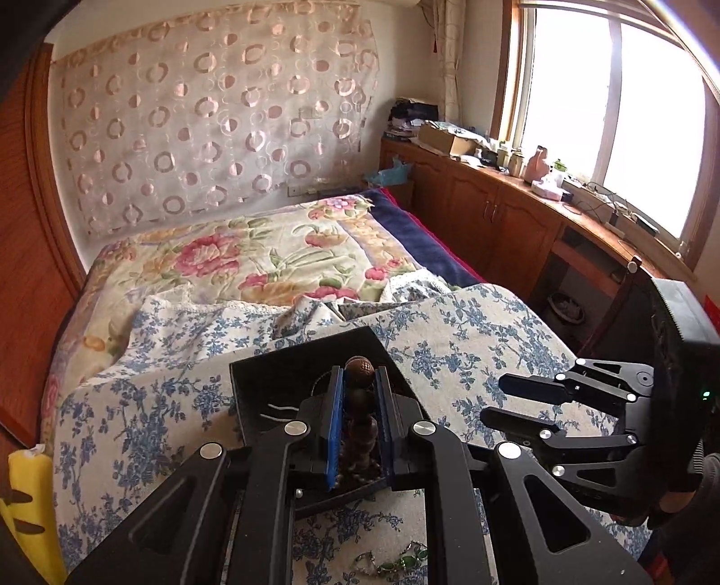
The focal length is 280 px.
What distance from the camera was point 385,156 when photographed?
1939mm

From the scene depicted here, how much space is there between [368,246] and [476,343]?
76.0 centimetres

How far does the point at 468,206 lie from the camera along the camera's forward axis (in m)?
1.423

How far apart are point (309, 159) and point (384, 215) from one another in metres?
0.961

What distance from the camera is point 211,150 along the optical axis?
1.414 metres

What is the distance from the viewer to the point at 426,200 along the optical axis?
1.710 metres

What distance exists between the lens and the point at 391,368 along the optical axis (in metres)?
0.220

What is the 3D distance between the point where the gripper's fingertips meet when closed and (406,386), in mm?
88

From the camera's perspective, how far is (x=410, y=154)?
5.574 feet

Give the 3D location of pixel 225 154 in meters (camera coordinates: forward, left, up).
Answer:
(1.480, 0.893, 1.011)

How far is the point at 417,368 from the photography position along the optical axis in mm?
285

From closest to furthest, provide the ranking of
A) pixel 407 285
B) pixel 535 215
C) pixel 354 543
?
1. pixel 354 543
2. pixel 407 285
3. pixel 535 215

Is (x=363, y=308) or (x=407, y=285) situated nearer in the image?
(x=363, y=308)

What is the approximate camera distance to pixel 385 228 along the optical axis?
45.02 inches

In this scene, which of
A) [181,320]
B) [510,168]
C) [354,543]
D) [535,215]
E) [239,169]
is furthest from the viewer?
[239,169]

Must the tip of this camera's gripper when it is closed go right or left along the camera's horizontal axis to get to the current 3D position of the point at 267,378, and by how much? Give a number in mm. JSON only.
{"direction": "left", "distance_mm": 79}

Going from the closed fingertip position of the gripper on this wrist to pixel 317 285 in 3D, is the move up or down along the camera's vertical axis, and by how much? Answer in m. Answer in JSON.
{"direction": "up", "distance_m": 0.097}

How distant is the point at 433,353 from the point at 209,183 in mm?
1891

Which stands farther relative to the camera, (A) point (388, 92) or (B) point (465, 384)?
(A) point (388, 92)

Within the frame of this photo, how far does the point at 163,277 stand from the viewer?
32.12 inches

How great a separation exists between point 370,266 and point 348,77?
156.2 cm

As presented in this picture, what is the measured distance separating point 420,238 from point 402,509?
103.0 cm

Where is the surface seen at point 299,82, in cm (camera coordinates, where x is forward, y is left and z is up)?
(135.7, 40.2, 148.2)

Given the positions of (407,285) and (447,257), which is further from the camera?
(447,257)

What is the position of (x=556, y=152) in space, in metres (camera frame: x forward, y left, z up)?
(1.194, -1.221, 0.957)

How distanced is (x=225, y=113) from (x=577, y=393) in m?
2.007

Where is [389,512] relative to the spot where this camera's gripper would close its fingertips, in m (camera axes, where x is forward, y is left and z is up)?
(0.044, -0.024, -0.129)
